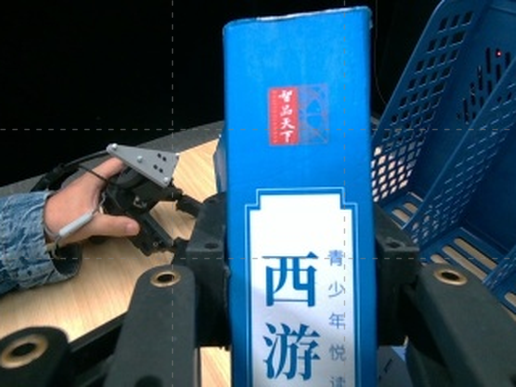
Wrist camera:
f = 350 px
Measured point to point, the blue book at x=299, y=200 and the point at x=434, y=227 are 0.396 m apart.
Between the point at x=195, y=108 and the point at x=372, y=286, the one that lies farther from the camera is the point at x=195, y=108.
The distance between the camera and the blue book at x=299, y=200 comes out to 0.076 m.
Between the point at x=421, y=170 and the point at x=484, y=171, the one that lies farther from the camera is the point at x=421, y=170.
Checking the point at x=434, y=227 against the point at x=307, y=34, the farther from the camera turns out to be the point at x=434, y=227.
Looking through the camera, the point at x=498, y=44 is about 0.351 m away.
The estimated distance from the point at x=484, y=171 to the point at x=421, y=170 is 0.096 m.
